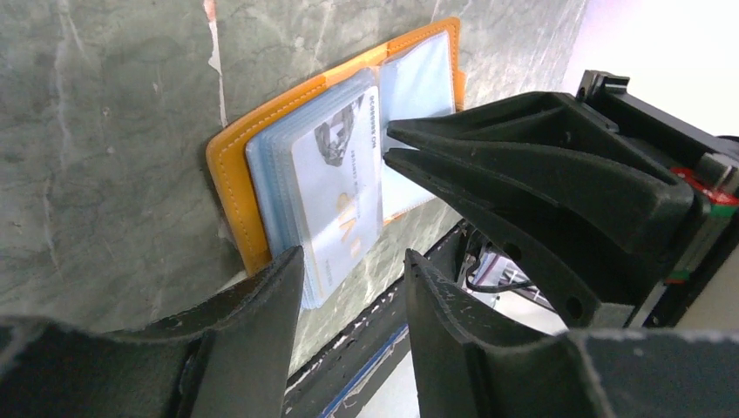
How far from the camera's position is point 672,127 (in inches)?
5.06

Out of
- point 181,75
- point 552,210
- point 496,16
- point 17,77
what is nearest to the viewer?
point 17,77

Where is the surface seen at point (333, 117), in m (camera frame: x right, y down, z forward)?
(-0.013, -0.035, 0.138)

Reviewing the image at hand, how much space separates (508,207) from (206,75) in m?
0.12

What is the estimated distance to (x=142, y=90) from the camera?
0.311 feet

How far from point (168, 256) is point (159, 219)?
1.4 centimetres

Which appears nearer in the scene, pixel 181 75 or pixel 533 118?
pixel 181 75

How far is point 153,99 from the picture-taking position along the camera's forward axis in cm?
9.8

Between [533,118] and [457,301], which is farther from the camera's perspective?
[533,118]

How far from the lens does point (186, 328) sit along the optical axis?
0.07 meters

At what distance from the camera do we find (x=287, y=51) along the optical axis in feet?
0.42

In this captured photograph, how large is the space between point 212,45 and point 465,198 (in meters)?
0.11

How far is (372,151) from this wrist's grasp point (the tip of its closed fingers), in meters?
0.05

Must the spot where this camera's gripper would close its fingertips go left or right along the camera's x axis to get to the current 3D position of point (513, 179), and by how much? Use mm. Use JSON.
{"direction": "right", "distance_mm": 62}

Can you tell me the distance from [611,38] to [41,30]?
0.70m

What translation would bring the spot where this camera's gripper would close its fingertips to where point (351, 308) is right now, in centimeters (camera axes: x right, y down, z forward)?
(-0.5, 4.6, 9.6)

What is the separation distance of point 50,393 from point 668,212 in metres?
0.13

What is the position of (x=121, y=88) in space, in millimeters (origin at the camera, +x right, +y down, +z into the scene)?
(-60, -30, 91)

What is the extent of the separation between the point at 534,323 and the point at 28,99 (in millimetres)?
1137

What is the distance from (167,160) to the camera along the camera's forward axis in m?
0.11

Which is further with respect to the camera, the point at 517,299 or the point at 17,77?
the point at 517,299

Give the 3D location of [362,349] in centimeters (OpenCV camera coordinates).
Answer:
(-0.5, 10.5, 28.6)

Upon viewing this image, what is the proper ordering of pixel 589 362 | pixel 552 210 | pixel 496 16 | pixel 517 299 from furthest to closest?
pixel 517 299, pixel 496 16, pixel 552 210, pixel 589 362

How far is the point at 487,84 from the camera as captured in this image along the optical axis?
301mm

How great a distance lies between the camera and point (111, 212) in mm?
100

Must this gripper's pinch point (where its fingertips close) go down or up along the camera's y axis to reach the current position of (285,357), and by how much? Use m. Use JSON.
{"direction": "down", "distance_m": 0.028}

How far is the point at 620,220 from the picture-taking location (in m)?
0.11
